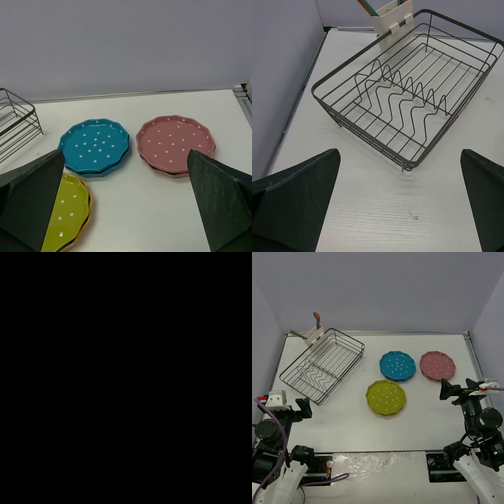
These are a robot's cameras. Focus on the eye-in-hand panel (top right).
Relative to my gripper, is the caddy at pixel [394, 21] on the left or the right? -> left
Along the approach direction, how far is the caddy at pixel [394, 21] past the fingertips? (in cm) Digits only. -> 43
